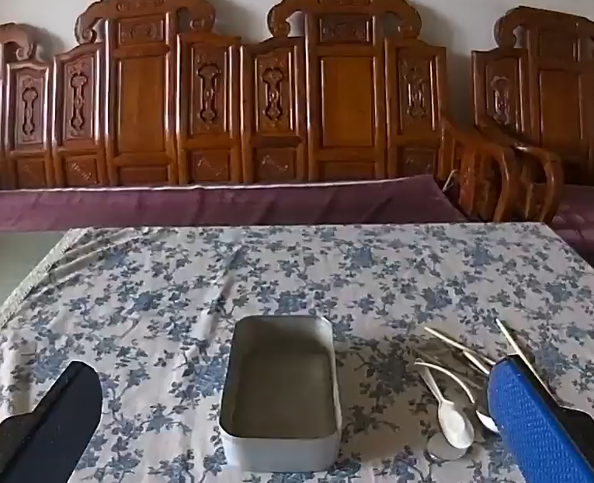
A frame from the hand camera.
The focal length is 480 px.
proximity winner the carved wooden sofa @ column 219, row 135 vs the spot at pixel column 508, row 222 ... spot at pixel column 508, row 222
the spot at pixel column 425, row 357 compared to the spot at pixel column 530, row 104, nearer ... spot at pixel column 425, row 357
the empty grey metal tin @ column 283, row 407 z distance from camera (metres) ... 0.535
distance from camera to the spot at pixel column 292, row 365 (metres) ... 0.600
